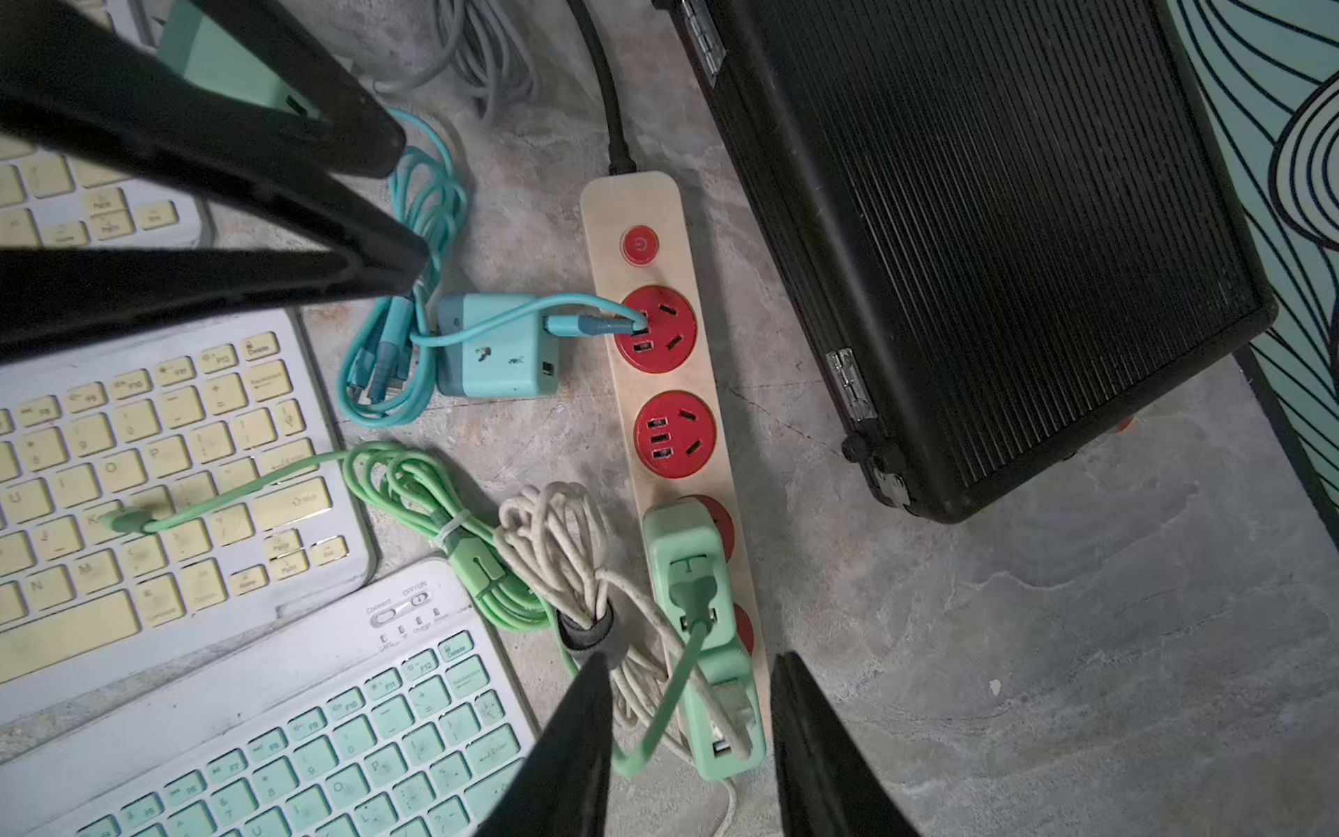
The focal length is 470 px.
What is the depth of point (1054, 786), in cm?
27.8
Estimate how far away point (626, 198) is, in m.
0.21
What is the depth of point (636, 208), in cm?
21.2
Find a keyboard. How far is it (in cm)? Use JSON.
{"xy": [150, 420], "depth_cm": 19.9}
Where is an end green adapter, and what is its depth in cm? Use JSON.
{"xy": [685, 550], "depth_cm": 16.0}
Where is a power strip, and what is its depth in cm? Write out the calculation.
Pixel: (634, 204)
Edge pixels: (630, 469), (727, 451)
Size in the image = sqrt((727 - 630)^2 + (469 - 451)^2) = 99 px
Actual size ≈ 4.5 cm
Depth = focal length * actual size / size in the image = 470 * 4.5 / 99 = 21.4 cm
